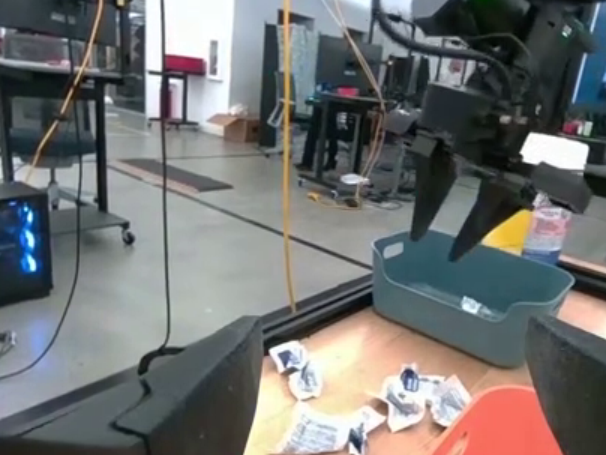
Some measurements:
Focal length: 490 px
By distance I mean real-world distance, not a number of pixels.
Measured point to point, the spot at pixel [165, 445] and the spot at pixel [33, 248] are 2.39 metres apart.
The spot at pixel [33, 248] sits 2.17 metres from the camera.
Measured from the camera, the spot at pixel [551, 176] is 0.33 metres away.
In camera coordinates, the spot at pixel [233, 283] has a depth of 2.49 metres.
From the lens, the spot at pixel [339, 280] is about 2.67 metres away.
